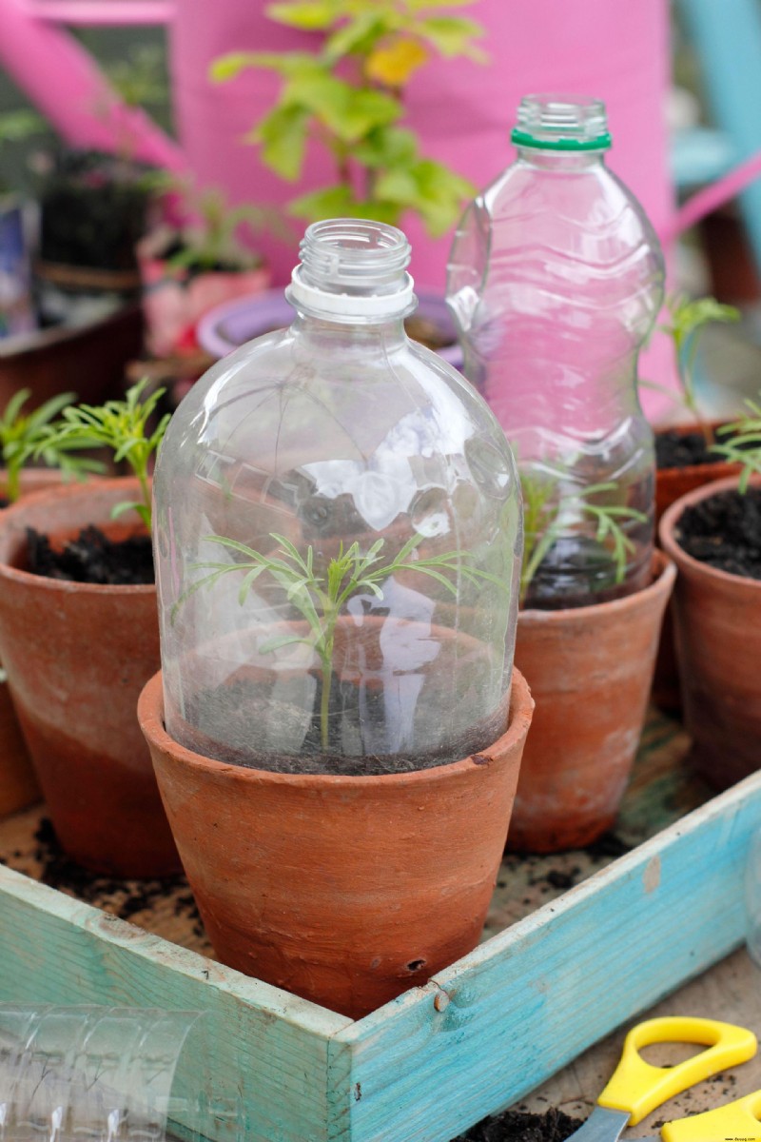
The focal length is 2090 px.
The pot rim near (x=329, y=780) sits 0.601m from the camera.
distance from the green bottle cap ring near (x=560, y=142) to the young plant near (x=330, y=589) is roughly 0.202m
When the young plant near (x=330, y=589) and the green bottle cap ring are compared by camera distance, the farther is the green bottle cap ring.
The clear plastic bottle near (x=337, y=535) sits 0.636m from the camera.
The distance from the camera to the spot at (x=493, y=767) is 0.622m.
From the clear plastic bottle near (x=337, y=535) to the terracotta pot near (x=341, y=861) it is 0.099m.
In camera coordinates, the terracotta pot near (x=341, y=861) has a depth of 0.615m.
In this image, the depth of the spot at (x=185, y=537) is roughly 0.660m.
